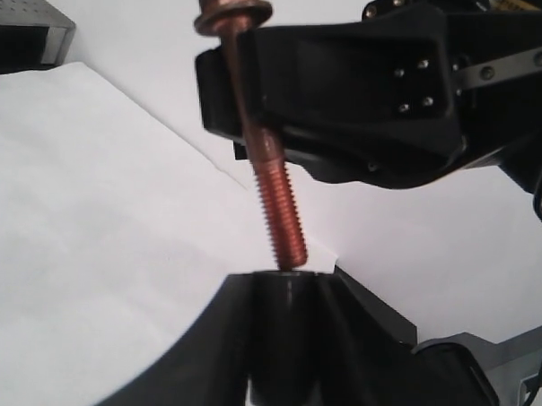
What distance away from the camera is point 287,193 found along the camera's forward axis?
4.05 inches

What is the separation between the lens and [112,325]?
441mm

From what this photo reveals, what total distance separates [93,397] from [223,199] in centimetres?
39.3

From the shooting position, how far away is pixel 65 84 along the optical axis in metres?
0.730

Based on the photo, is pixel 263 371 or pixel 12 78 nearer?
pixel 263 371

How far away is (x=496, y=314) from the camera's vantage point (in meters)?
0.735

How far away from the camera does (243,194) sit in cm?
77.9

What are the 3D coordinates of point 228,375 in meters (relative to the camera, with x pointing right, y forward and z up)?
(-0.007, 0.077, -0.030)

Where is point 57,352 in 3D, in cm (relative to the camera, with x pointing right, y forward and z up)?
(-18.3, 39.3, -12.9)

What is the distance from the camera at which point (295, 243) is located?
107 millimetres

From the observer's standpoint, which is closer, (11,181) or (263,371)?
(263,371)

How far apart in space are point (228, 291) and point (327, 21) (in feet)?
2.093

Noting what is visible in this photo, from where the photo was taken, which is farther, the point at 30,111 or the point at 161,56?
the point at 161,56

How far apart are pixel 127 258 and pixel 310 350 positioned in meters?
0.444

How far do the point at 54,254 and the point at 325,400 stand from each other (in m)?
0.436

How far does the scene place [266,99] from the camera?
0.326 ft

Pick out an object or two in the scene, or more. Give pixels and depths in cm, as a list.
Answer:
- bolt [277,208]: 10.3 cm
- sleeve [282,306]: 10.7 cm

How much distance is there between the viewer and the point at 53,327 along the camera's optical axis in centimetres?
40.8
